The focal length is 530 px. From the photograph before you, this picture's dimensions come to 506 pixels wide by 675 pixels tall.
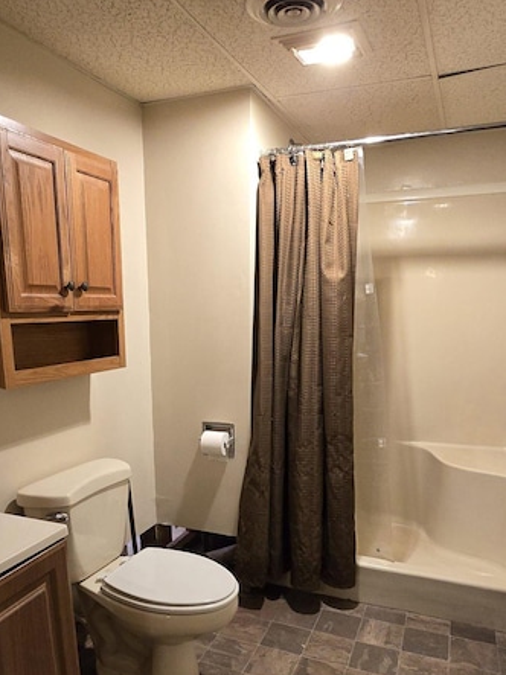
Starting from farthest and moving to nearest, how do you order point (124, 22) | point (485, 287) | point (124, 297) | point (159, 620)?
point (485, 287) > point (124, 297) > point (124, 22) > point (159, 620)

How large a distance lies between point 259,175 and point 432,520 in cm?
187

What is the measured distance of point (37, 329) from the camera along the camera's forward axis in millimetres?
1883

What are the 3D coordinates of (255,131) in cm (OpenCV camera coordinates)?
(0, -79, 235)

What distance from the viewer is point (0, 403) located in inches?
65.5

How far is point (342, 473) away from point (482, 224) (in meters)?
1.53

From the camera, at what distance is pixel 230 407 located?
7.82 feet

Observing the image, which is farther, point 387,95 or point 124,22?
point 387,95

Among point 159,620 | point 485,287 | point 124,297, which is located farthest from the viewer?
point 485,287

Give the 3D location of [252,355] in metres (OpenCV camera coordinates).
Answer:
(-0.01, 0.11, 2.37)

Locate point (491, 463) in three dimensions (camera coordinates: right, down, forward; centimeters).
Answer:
(124, 69, 271)

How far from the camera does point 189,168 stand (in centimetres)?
241

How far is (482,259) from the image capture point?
9.57 feet

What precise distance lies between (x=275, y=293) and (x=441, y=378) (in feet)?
3.91

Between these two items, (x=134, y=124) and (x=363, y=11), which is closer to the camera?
(x=363, y=11)

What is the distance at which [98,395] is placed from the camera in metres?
2.12

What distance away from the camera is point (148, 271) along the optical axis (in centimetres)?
248

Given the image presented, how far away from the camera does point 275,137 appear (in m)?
2.58

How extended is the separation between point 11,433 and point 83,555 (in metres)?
0.48

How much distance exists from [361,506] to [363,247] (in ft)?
3.92

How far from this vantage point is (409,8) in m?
1.72

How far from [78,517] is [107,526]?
0.54 ft

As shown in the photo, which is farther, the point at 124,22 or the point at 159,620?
the point at 124,22
